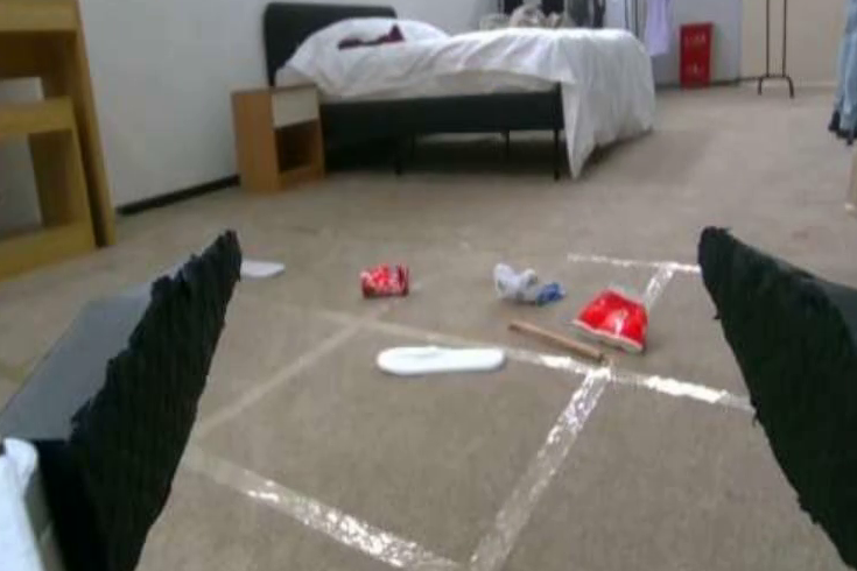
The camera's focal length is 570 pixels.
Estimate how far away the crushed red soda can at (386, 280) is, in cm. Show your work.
Physical size ≈ 13.3 cm
Edges: (362, 282), (408, 279)
Size in pixels = √((408 − 362)² + (282 − 279)²) = 46 px
Distance = focal length × physical size ÷ size in pixels = 570 × 13.3 ÷ 46 = 164.8 cm
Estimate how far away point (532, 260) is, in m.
1.768
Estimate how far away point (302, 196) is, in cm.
305.8
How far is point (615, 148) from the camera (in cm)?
346.0
